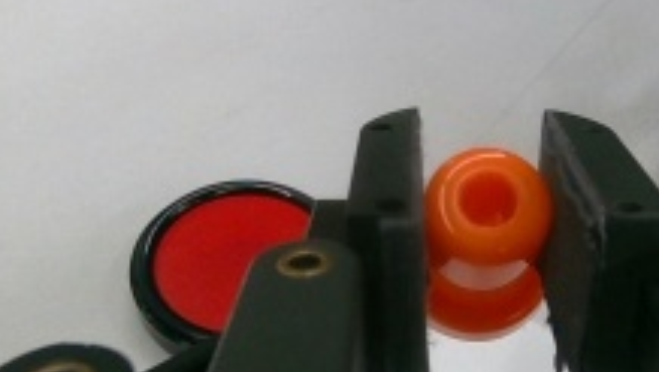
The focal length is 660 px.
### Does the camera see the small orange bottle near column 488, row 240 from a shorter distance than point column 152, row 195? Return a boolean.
True

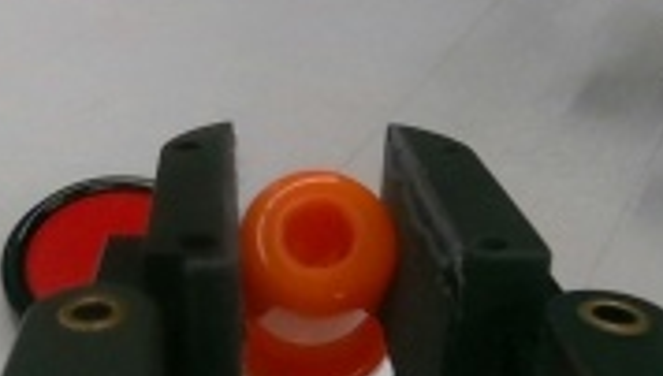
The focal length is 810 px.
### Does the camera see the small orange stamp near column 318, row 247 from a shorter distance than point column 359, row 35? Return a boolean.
True

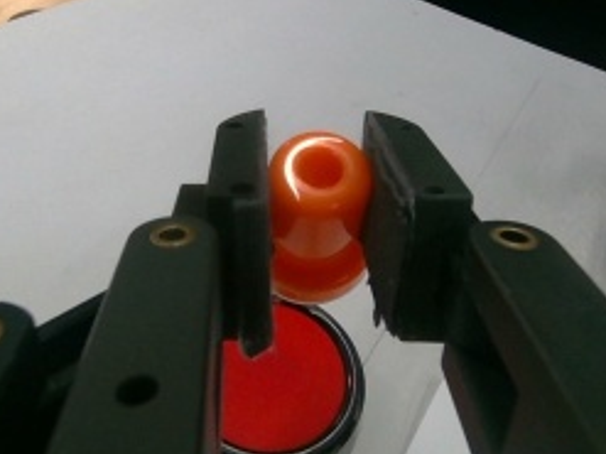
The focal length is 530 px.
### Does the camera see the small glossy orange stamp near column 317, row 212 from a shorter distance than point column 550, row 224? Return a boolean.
True

